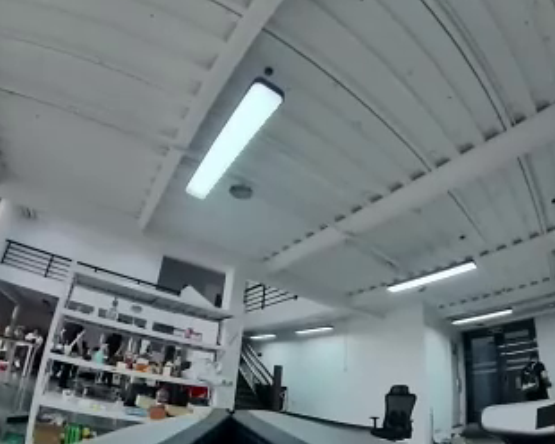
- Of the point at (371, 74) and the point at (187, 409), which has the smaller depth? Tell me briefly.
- Going with the point at (371, 74).
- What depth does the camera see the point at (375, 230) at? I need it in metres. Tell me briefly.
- 3.14 m.
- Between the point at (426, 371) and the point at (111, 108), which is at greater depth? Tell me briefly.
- It would be the point at (426, 371).
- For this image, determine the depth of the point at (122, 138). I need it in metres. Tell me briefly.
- It's roughly 2.08 m from the lens.
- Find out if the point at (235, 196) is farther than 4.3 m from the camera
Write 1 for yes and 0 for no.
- 0
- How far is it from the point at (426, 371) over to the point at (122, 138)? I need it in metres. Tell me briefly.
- It's about 5.44 m.
